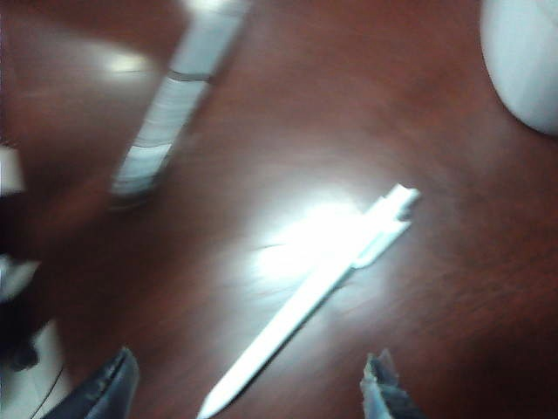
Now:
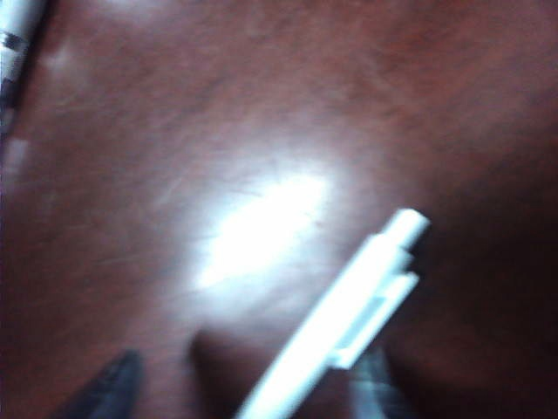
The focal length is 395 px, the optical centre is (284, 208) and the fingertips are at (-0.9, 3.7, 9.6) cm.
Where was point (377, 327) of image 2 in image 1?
[381, 249]
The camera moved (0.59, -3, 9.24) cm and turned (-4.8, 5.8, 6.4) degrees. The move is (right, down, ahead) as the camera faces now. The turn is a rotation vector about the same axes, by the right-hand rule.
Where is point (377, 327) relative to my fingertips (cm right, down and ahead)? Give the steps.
Match in image 1: (381, 249)
Lens distortion: small
Corrected for the turn = (381, 249) rotated by (4.8, -5.8, -6.4) degrees = (341, 207)
Shift in y = 207 − 327 = -120 px
Pixels from centre = 207 − 208 = -1 px
Depth = (focal length × move down − pixels from centre × move ahead) ÷ shift = (395 × (-3) − (-1) × 9.24) ÷ (-120) = (-1185 − (-9.24)) ÷ (-120) = -1175.76 ÷ (-120) = 9.8 cm
Right of the camera = (x − centre x) × depth ÷ focal length = (377 − 284) × 9.8 ÷ 395 = 2.3 cm
Down from the camera = (y − centre y) × depth ÷ focal length = (327 − 208) × 9.8 ÷ 395 = 3.0 cm
From the fingertips = (right, down, depth) − fingertips = (2.3, 3.0, 9.8) − (-0.9, 3.7, 9.6) = (3.2, -0.7, 0.2) cm
If I closed now, would that point be between the fingertips? maybe
